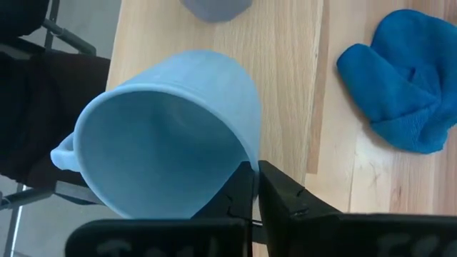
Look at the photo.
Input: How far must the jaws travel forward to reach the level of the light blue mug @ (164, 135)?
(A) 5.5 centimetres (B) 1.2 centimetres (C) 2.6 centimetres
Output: A
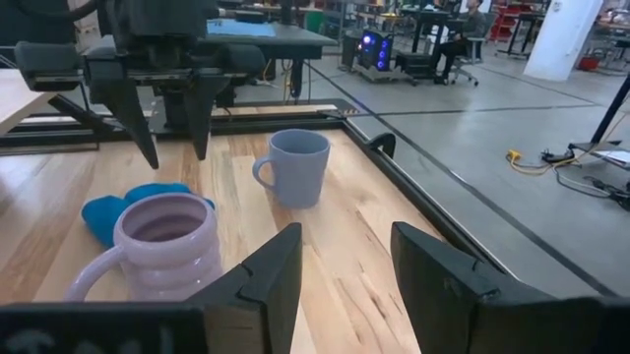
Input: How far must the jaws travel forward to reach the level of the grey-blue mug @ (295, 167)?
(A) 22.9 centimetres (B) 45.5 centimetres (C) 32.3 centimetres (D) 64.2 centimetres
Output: C
